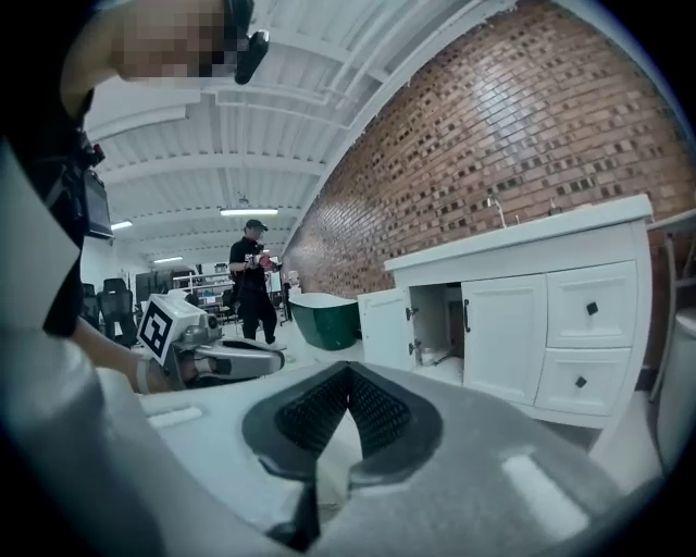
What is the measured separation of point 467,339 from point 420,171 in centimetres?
121.6

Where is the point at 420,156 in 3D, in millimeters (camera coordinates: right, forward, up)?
(566, 1060, 966)

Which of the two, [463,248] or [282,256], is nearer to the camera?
[463,248]

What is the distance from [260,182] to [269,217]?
1.645 meters

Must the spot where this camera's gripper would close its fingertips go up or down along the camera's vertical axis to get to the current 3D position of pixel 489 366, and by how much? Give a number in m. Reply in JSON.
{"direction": "down", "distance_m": 0.262}

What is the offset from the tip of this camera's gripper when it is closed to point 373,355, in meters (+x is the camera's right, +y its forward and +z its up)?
(0.115, 0.558, -0.273)

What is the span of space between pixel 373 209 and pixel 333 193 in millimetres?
1042

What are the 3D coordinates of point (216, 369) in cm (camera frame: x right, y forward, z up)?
(-15.0, 14.5, -10.3)

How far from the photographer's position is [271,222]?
184.81 inches

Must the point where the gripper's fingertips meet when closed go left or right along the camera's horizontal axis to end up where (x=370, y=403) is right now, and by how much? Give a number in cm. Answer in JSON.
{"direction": "right", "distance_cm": 1.9}

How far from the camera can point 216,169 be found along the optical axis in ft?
6.787

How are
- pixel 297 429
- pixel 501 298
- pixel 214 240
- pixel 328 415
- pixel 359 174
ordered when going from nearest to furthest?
pixel 297 429
pixel 328 415
pixel 501 298
pixel 359 174
pixel 214 240

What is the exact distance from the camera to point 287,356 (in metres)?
1.713

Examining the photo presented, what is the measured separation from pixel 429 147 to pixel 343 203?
1.333m

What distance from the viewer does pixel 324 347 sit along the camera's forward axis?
1873 millimetres

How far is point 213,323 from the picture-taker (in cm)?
19.6

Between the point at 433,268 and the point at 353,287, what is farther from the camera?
the point at 353,287

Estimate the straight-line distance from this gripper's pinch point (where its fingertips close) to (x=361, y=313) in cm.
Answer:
56.1

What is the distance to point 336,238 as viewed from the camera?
2375 mm

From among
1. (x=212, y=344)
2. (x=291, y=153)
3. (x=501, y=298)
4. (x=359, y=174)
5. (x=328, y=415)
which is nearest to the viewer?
(x=328, y=415)

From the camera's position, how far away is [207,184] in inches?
91.29

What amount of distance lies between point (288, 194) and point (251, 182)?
89.0 cm

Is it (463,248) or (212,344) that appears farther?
(463,248)

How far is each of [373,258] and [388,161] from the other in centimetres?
97.4

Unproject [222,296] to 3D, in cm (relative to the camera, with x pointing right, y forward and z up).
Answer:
(-438.9, 493.2, -60.9)

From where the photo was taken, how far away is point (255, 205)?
3.517 meters

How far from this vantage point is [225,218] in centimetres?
373.9
